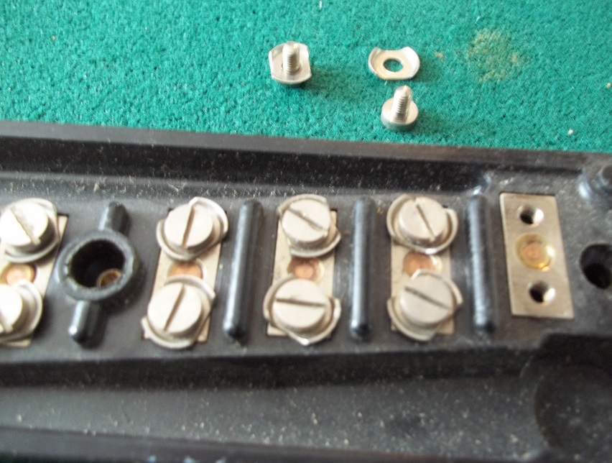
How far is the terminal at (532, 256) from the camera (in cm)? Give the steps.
Edge pixels: (529, 194), (543, 318)
True size ≈ 2.2 cm
Apparent size = √((543 − 529)² + (318 − 194)²) = 125 px
Focal length ≈ 570 px
Depth = focal length × true size / apparent size = 570 × 2.2 / 125 = 10.0 cm
